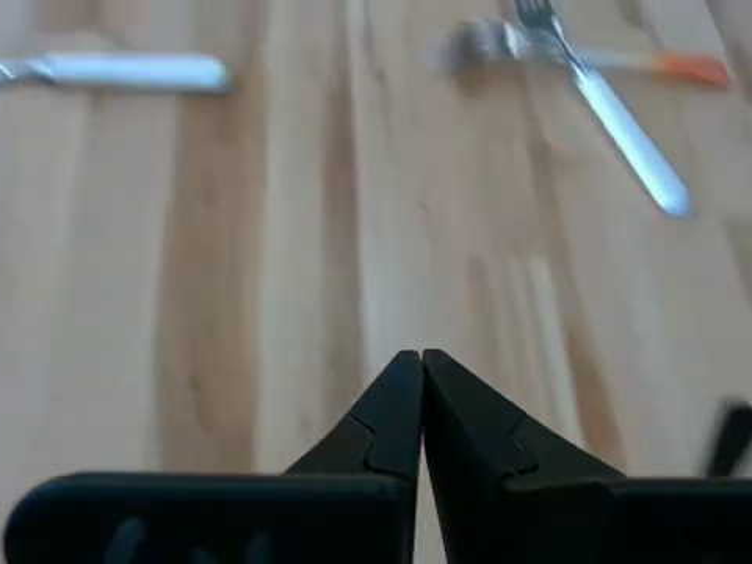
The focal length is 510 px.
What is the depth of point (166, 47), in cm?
26.8
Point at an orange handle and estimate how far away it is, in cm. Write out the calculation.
Location: (697, 68)
Edges: (660, 57), (728, 76)
Size in the image = sqrt((728 - 660)**2 + (76 - 57)**2) = 71 px
Actual size ~ 4.0 cm
Distance from the camera = focal length * actual size / size in the image = 510 * 4.0 / 71 = 28.7 cm
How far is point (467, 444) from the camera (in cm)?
7.1
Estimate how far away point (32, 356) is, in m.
0.20
